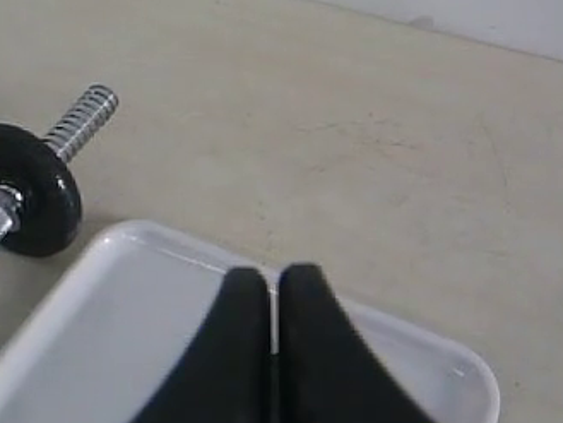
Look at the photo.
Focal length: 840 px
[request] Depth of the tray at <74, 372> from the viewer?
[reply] 503 mm, roughly.
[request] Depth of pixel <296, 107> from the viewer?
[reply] 650 mm, roughly.
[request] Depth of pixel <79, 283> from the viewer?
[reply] 538 mm, roughly.
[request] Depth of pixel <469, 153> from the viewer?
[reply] 612 mm, roughly.
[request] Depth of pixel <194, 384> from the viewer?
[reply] 88 mm, roughly.
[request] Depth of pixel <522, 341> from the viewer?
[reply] 508 mm, roughly.
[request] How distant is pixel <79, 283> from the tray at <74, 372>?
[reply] My estimate is 59 mm.
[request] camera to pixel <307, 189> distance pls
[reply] 593 mm from the camera.
